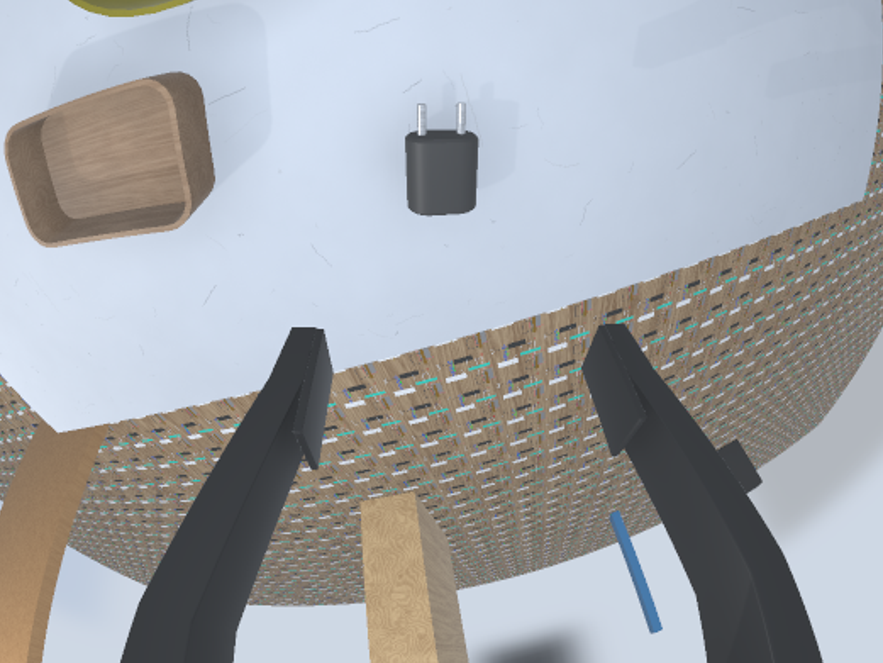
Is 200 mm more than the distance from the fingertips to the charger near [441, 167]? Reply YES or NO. YES
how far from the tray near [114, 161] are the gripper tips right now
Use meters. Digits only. 0.21
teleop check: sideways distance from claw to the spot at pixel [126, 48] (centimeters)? left: 16
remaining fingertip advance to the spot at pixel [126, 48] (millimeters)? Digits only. 112
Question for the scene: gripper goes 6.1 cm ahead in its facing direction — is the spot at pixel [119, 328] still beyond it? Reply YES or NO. YES
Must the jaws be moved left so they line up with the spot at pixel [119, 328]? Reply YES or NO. YES
